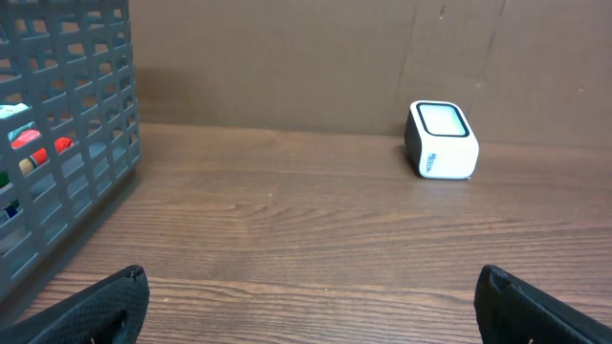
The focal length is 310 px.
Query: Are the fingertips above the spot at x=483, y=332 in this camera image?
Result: Yes
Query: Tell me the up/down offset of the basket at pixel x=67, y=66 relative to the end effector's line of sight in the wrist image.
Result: Up 4.0 cm
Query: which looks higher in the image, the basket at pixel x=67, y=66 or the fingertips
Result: The basket at pixel x=67, y=66
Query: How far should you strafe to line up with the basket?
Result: Left 19.6 cm
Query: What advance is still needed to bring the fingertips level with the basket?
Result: 19.2 cm
